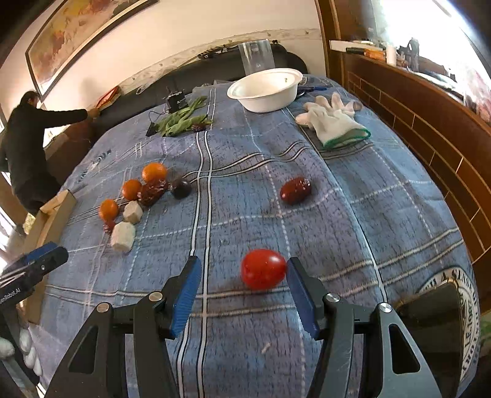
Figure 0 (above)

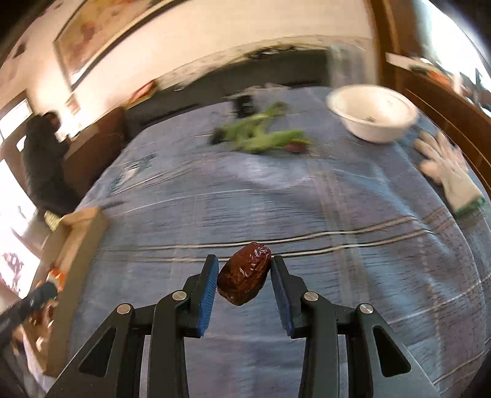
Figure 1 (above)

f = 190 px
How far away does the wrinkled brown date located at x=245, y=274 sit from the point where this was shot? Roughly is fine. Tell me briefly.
Roughly 11cm from the viewpoint.
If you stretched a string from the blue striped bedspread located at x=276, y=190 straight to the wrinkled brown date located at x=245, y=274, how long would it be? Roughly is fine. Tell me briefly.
I'd say 13cm.
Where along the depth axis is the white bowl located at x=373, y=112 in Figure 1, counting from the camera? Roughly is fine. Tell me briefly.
I'd say 24cm.
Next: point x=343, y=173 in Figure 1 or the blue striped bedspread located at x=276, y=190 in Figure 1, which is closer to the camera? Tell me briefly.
Point x=343, y=173 in Figure 1, it seems.
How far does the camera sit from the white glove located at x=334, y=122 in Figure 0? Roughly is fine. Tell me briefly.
I'd say 21cm.
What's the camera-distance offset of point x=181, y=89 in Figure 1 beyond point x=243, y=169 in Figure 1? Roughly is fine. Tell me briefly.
Close to 87cm.
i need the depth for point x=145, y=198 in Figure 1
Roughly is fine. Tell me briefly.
Looks like 28cm.
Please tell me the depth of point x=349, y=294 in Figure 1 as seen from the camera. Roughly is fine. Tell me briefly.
It's 12cm away.
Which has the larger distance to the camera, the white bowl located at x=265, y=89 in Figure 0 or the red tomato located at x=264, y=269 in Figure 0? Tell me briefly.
The white bowl is farther.
